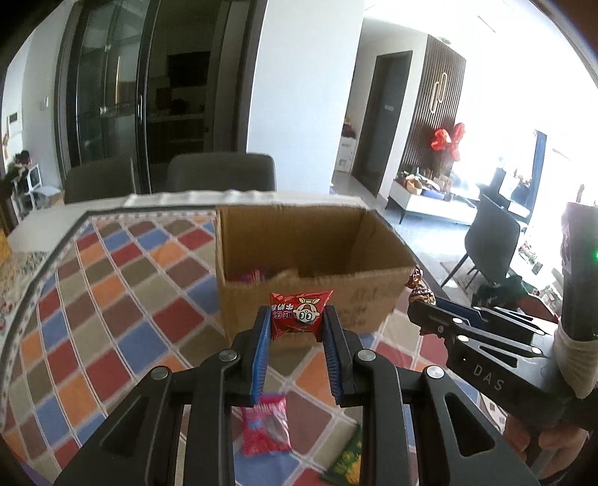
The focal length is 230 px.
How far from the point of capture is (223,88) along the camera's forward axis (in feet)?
3.819

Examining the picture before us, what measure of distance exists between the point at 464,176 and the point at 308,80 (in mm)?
2657

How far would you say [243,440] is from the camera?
0.196 metres

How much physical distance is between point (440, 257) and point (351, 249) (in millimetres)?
2045

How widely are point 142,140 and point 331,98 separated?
1.275 metres

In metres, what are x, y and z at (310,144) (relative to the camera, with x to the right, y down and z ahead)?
(0.091, -0.712, 1.364)

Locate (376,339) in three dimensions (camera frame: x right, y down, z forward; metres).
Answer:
(0.129, 0.137, 0.338)

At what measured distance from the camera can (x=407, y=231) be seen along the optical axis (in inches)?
88.98

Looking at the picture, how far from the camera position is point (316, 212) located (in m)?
0.338

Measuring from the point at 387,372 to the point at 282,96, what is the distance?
1446 mm

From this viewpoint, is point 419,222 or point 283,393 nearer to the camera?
point 283,393

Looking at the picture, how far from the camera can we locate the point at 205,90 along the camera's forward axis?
8.286 feet

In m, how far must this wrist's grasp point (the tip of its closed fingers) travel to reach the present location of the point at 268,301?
0.088

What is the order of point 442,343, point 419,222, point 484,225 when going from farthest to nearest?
point 419,222 > point 484,225 > point 442,343

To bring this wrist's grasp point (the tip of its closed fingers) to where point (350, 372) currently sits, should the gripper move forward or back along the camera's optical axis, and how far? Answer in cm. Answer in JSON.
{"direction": "back", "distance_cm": 5.6}

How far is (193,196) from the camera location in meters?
0.640

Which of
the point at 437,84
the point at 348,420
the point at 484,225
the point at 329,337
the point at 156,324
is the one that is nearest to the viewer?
the point at 329,337

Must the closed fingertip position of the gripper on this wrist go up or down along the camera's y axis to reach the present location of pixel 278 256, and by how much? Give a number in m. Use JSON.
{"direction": "up", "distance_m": 0.032}

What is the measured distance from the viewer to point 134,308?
0.308m

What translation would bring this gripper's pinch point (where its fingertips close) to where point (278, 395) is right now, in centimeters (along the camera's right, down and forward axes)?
(-2.2, 13.8, 11.3)

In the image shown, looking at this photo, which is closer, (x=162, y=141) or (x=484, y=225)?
(x=484, y=225)

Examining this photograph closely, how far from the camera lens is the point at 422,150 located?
2.208m

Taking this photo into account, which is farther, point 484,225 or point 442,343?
point 484,225

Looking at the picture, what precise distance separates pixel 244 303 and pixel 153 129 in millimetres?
3583

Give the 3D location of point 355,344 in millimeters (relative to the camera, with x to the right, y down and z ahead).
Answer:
(25, 38, 91)

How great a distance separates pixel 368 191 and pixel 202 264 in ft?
9.983

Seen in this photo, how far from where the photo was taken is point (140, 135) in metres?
1.128
